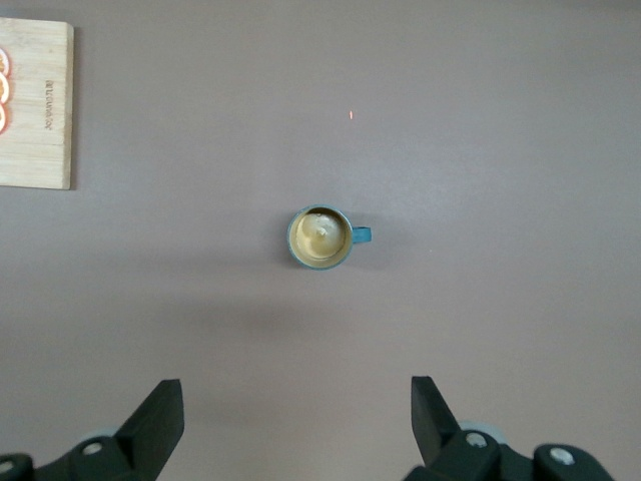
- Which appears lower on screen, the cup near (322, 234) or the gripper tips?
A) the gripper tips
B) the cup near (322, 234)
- A) the gripper tips
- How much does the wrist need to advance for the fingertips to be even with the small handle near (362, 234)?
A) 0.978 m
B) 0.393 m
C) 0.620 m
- B) 0.393 m
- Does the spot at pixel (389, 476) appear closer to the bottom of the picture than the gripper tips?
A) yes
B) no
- A) yes
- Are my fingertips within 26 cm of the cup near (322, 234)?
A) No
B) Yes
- A) No
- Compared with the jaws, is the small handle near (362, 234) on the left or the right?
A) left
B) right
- B) right
